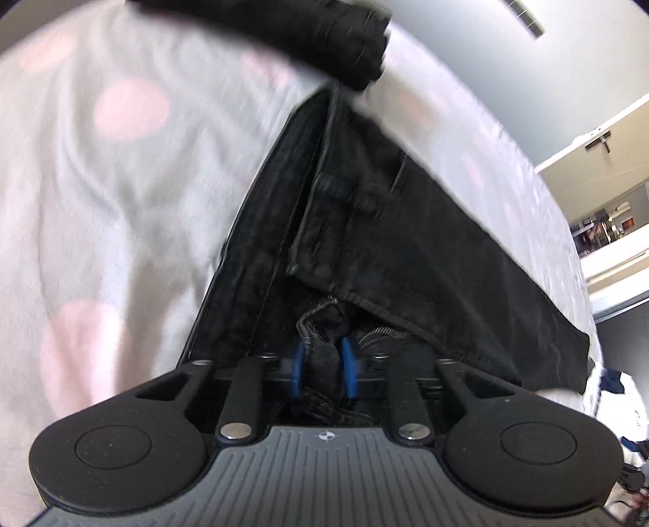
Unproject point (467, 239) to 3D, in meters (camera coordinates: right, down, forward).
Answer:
(0.171, -0.039, 0.339)

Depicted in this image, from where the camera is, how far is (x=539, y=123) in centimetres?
145.1

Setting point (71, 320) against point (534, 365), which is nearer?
point (71, 320)

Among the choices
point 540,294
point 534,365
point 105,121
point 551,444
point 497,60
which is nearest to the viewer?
point 551,444

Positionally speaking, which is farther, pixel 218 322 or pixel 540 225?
pixel 540 225

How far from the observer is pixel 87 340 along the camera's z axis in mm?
123

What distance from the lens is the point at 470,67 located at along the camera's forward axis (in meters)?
1.348

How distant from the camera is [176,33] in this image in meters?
0.243

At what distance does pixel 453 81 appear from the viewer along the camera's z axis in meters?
0.830

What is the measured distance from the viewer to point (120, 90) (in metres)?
0.184

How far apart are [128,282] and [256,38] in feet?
1.033

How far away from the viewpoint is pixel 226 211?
20.1cm

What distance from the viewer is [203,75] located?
0.239m

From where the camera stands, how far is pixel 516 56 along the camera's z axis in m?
1.180

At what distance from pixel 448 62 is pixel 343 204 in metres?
1.793

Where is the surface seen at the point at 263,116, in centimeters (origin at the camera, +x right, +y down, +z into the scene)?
(-6.1, -14.7, 25.8)

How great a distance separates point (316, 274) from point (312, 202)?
54 mm

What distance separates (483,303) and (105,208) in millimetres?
366

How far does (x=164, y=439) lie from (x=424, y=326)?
0.204 metres

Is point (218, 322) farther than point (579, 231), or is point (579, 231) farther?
point (579, 231)

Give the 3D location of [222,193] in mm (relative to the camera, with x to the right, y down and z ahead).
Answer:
(-75, -56, 204)

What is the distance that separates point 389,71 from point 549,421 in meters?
0.619

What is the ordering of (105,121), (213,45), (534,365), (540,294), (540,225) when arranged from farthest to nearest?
(540,225) → (540,294) → (534,365) → (213,45) → (105,121)
